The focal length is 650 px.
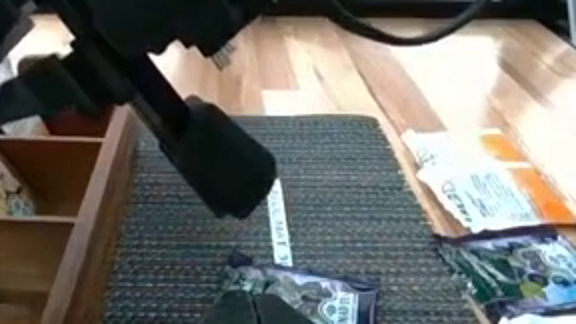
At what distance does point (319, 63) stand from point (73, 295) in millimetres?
410

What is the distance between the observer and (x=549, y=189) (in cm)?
42.6

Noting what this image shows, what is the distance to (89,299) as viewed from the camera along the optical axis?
263mm

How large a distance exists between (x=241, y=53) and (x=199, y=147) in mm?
400

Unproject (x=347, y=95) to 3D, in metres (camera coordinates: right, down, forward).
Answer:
(0.046, -0.054, 0.546)

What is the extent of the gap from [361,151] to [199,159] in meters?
0.239

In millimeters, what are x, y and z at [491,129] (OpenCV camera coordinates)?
(147, -23, 503)

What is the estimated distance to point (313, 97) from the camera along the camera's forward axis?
53.7 cm

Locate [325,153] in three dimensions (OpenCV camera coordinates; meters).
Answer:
(0.024, -0.005, 0.453)

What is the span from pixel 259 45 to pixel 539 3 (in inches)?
12.98

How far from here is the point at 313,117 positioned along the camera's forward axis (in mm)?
502

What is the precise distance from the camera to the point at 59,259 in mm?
283

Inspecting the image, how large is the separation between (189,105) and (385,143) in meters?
0.251

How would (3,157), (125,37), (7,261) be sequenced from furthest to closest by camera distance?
(3,157), (7,261), (125,37)

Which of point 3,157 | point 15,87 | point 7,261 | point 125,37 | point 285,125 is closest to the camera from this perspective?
point 125,37

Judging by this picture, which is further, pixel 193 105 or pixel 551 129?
pixel 551 129

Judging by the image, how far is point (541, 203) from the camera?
16.12 inches

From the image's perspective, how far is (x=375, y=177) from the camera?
0.427m

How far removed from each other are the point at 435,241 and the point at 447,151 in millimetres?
111

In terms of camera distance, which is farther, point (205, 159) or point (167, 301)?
point (167, 301)

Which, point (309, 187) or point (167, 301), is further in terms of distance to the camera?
point (309, 187)

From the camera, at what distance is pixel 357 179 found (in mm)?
423

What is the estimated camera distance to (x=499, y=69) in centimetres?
62.0
